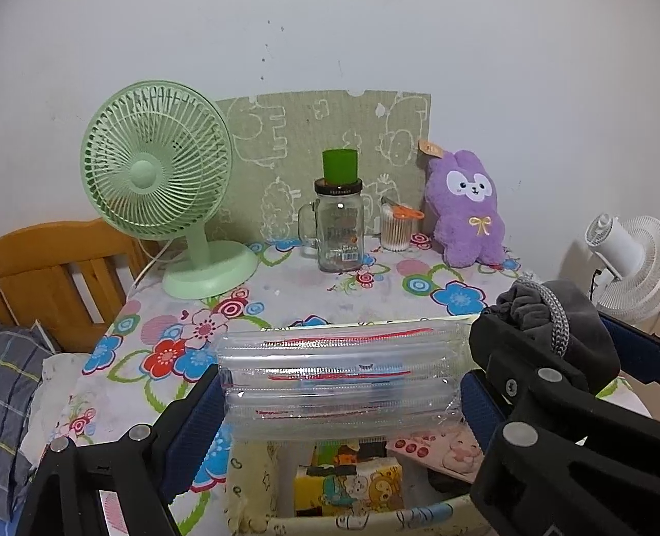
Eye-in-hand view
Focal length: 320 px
Q: For my depth test, please say which of the surface at x=242, y=57 and the colourful tissue pack seen at x=347, y=488 is the farther object.
A. the surface at x=242, y=57
B. the colourful tissue pack seen at x=347, y=488
A: A
Q: Please give distance of the surface at x=242, y=57 from the surface at x=278, y=183.
A. 42 cm
B. 25 cm
C. 15 cm
A: B
Q: Distance of the surface at x=278, y=183 from the lens?
A. 57 cm
B. 29 cm
A: A
Q: Is the camera closer to the surface at x=87, y=383 than to the surface at x=591, y=129?
A. No
B. Yes
A: B
Q: What distance separates the surface at x=382, y=495 from the camera?
A. 28 cm
B. 49 cm
C. 16 cm
A: C
Q: What distance is there between the colourful tissue pack seen at x=347, y=488 and the surface at x=87, y=383?
A. 19 cm
B. 35 cm
C. 114 cm
D. 63 cm
A: B
Q: Compute the depth of the surface at x=297, y=340 in camera coordinates.
A. 18 cm
B. 11 cm
C. 7 cm
A: B
Q: How far does the surface at x=319, y=194 sit from the surface at x=591, y=129?
A. 70 cm
B. 34 cm
C. 143 cm
A: A
